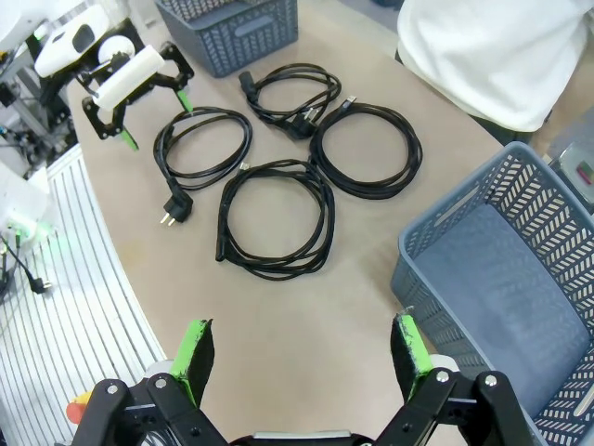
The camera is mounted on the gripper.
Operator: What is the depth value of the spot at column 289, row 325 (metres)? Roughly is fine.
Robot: ~0.40 m
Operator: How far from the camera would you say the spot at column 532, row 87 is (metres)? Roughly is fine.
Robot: ~0.40 m
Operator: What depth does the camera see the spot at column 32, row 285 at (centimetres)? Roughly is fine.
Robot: ~57 cm
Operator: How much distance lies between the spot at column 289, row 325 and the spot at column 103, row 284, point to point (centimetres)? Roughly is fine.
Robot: ~43 cm
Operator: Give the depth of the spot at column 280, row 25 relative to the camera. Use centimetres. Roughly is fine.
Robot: ~56 cm
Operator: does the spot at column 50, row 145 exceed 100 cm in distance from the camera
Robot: yes
